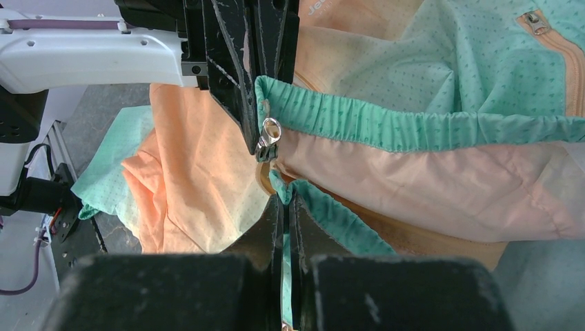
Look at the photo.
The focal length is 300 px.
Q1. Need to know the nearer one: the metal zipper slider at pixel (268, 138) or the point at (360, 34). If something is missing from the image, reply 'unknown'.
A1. metal zipper slider at pixel (268, 138)

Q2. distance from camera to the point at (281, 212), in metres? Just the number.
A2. 0.119

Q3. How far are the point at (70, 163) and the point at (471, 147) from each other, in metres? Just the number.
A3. 0.740

